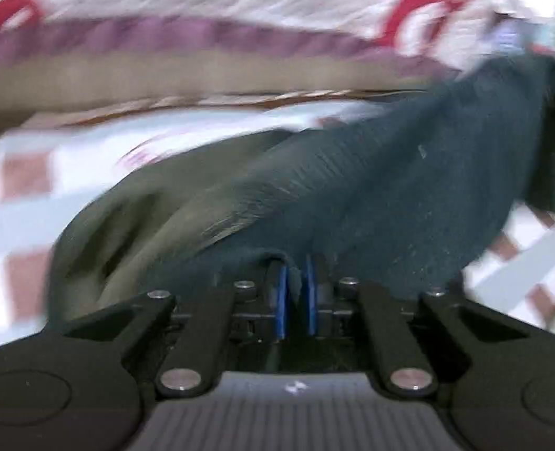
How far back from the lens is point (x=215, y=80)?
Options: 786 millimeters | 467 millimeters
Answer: 467 millimeters
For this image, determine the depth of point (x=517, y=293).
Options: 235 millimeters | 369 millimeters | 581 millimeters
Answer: 581 millimeters
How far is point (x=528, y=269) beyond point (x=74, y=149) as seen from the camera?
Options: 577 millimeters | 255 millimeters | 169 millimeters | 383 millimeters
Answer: 169 millimeters
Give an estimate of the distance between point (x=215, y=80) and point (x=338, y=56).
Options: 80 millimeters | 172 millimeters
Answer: 172 millimeters
